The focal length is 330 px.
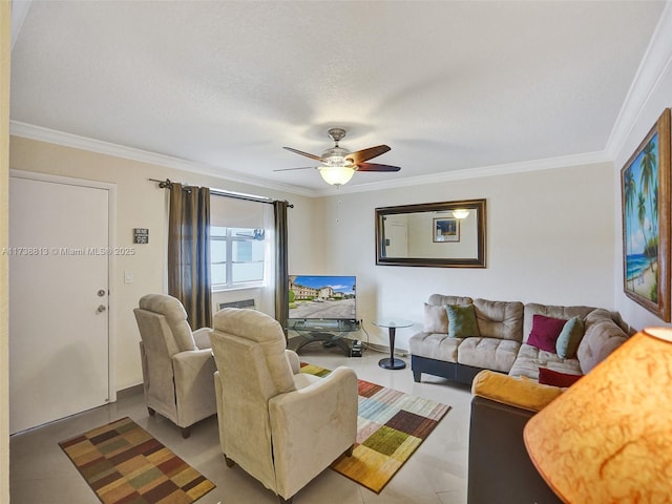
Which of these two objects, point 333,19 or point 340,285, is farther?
point 340,285

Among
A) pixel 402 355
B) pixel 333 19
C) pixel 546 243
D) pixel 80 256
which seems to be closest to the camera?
pixel 333 19

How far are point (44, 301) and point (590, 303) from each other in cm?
539

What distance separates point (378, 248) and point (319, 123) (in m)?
2.73

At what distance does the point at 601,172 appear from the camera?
3510 millimetres

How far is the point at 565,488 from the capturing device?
76 cm

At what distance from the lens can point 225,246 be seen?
449cm

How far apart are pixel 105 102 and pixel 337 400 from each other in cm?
265

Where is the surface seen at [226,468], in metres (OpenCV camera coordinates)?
(-0.77, 1.52, 2.29)

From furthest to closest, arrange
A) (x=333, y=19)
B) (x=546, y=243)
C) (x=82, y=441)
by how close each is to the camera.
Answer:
(x=546, y=243), (x=82, y=441), (x=333, y=19)

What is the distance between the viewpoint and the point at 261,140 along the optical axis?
3115mm

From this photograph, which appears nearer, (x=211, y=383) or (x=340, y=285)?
(x=211, y=383)

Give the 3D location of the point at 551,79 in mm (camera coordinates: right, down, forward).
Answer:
(1336, -1070, 2021)

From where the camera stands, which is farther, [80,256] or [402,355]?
[402,355]

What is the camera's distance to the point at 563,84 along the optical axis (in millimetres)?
2084

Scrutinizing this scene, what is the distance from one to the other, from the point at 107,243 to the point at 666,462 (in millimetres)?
3972

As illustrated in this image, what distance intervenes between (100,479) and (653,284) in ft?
12.2

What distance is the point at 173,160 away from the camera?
3.74 m

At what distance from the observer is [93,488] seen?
2105 mm

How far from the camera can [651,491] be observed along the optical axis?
652mm

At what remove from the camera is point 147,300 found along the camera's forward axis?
283cm

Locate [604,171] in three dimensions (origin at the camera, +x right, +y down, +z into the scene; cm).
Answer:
(287, -86, 349)

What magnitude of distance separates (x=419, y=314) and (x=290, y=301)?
1.90 m
